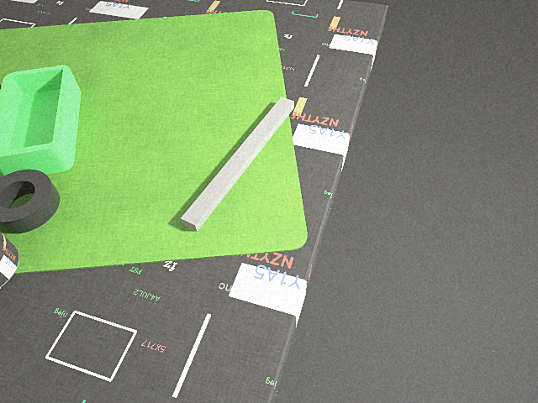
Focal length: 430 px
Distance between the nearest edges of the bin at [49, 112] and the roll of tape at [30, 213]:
0.8 centimetres
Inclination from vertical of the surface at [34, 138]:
90°
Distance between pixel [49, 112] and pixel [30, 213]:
15.2 centimetres
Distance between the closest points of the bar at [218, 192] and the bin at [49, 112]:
14.2 centimetres
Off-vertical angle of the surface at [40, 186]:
90°
